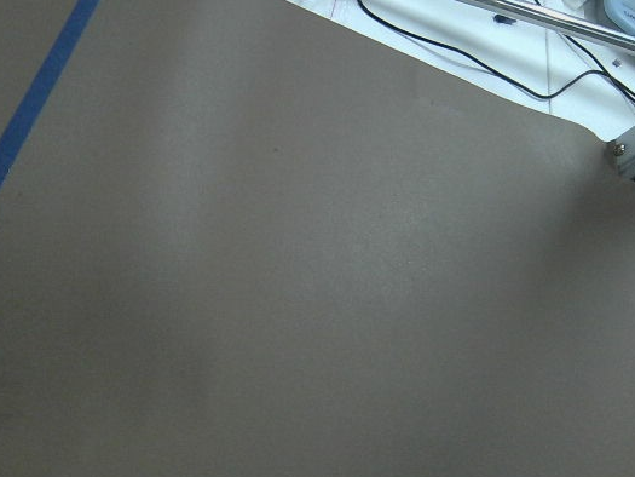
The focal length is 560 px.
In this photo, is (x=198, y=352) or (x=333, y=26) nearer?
(x=198, y=352)

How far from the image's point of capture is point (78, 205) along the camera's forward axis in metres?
0.262

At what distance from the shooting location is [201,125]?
30.6 cm

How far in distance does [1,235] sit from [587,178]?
37.0 centimetres

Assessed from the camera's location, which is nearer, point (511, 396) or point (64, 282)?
point (64, 282)

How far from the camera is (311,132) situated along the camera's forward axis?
33.2 cm

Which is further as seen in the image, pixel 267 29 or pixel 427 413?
pixel 267 29

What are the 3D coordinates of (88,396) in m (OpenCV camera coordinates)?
(-0.094, 0.065, 0.228)

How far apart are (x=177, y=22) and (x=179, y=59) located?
0.090 ft

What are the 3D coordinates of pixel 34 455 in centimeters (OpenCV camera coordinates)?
(-10.9, 8.3, 21.3)

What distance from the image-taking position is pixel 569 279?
1.173ft

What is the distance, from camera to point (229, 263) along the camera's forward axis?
277 mm

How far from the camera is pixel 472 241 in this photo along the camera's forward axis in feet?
1.121

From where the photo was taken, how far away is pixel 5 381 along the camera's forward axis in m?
0.220

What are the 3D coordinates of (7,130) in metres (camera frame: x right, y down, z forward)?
(-0.146, -0.051, 0.265)

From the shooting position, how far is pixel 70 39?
0.298m

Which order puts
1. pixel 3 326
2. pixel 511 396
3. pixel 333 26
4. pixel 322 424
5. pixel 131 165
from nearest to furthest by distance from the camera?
pixel 3 326 < pixel 322 424 < pixel 131 165 < pixel 511 396 < pixel 333 26

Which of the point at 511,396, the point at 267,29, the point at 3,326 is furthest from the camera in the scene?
the point at 267,29

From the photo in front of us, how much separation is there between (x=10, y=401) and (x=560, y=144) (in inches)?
14.84

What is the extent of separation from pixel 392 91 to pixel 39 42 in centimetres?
20.8

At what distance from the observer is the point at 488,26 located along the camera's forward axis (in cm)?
63.0

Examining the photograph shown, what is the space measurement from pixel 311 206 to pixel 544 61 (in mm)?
457

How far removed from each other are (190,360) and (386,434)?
100 millimetres
